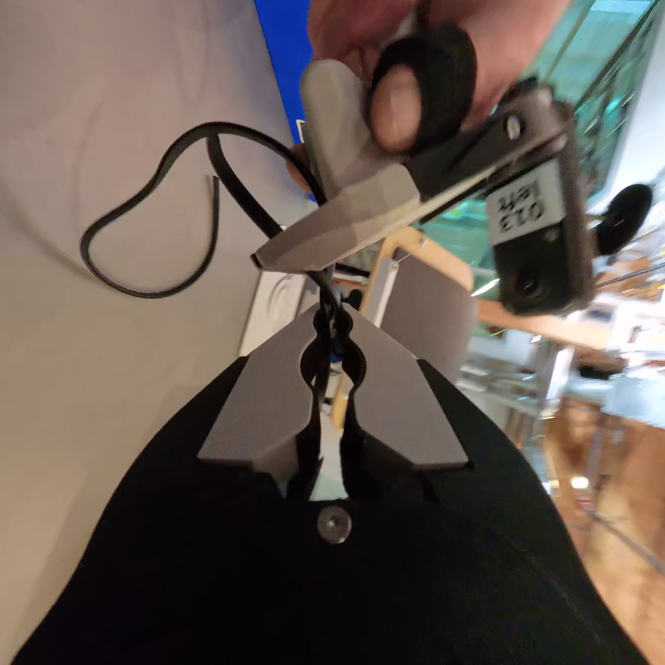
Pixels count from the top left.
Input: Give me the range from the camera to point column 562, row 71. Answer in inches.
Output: 167.7
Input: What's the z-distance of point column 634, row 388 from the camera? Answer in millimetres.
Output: 2000
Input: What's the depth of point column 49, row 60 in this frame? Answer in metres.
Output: 0.141
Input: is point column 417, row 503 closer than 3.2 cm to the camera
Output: no
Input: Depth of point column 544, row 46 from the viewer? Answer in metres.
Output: 4.135
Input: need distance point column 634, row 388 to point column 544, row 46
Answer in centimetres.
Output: 519.5
